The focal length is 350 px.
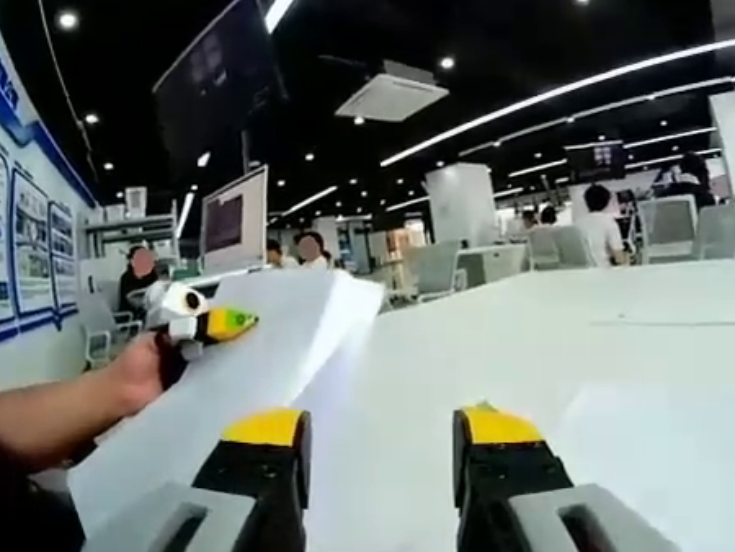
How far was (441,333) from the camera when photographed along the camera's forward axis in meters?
0.539

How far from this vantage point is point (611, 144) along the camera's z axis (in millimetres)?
2265

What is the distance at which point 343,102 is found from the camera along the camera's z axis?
128.51 inches

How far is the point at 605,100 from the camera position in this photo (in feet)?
12.442

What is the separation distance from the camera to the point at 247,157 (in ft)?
2.927

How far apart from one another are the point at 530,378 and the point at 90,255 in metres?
5.526

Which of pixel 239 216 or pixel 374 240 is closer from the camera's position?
pixel 239 216

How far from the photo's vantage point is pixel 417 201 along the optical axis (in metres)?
5.598

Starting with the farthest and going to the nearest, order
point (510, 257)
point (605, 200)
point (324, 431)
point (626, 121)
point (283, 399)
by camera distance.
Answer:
point (626, 121) > point (510, 257) > point (605, 200) > point (324, 431) > point (283, 399)

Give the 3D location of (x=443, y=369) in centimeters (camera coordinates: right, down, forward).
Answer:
(8.6, 10.8, 37.8)

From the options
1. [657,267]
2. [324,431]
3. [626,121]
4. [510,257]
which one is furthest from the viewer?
[626,121]

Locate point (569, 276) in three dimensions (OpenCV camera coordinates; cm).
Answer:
(57.7, 0.9, 86.8)

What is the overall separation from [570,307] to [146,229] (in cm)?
528.1

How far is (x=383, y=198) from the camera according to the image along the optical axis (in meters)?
5.511

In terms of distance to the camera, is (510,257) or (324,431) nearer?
(324,431)

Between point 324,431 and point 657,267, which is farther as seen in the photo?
point 657,267

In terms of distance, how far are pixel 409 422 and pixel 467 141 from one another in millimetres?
5725

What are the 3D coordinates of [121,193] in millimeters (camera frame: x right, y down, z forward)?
(-4244, -1341, 4689)

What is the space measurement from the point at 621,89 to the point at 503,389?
5454 mm

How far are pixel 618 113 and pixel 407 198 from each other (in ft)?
13.242

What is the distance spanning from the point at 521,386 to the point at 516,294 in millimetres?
498

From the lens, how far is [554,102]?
4012 millimetres

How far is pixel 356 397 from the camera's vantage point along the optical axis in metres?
0.338
